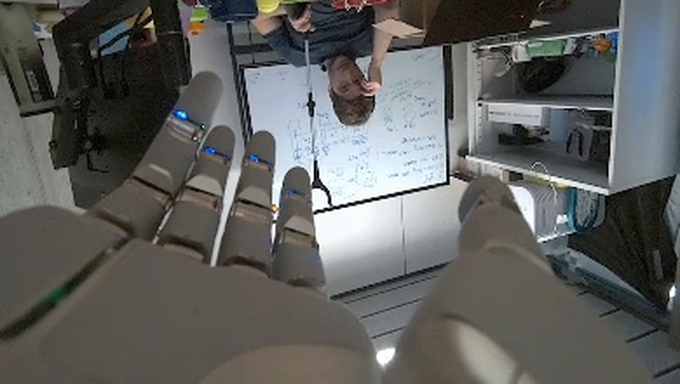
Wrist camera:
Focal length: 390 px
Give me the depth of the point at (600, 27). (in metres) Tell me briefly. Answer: The depth of the point at (600, 27) is 1.948 metres.
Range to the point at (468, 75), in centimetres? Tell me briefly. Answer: The point at (468, 75) appears at a camera distance of 241.8 centimetres.
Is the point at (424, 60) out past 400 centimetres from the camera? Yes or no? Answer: no
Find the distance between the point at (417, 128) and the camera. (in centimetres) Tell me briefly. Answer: From the lens, the point at (417, 128) is about 229.3 centimetres away.
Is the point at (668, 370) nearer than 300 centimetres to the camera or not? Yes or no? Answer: yes
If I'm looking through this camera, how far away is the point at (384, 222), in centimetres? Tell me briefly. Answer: Seen from the camera, the point at (384, 222) lies at a depth of 263.7 centimetres.
